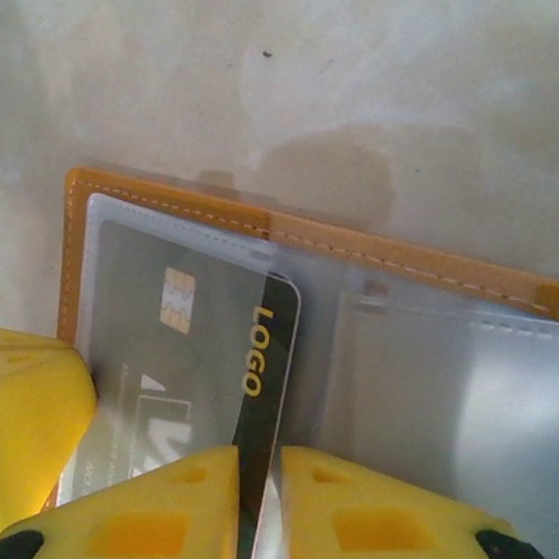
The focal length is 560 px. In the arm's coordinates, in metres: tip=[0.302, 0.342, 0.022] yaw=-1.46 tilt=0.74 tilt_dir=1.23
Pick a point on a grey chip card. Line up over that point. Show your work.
Grey chip card: pixel (161, 372)
Spot straight below the gripper: (269, 469)
Gap right in the picture ≈ -0.030 m
Gap up in the picture ≈ 0.010 m
Picture right, in the arm's axes = (cos(yaw), sin(yaw)) = (cos(-1.46), sin(-1.46)) = (0.111, -0.994)
Picture up, in the arm's axes = (-sin(yaw), cos(yaw)) = (0.994, 0.111)
Move = gap right × picture right + gap up × picture up = -0.030 × (0.111, -0.994) + 0.010 × (0.994, 0.111) = (0.007, 0.031) m
New position = tip + move = (0.302, 0.342) + (0.007, 0.031) = (0.309, 0.373) m
Distance to move = √(0.007² + 0.031²) = 0.032 m
Already lined up (within 0.02 m)? 0.032 ≥ 0.02, so no
